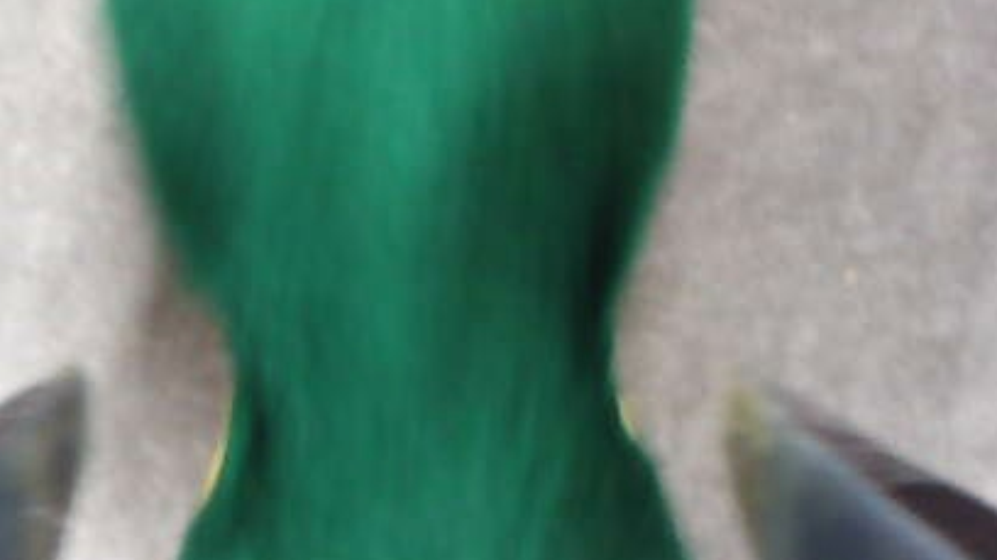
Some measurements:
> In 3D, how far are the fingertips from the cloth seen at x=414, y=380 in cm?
1.6 cm
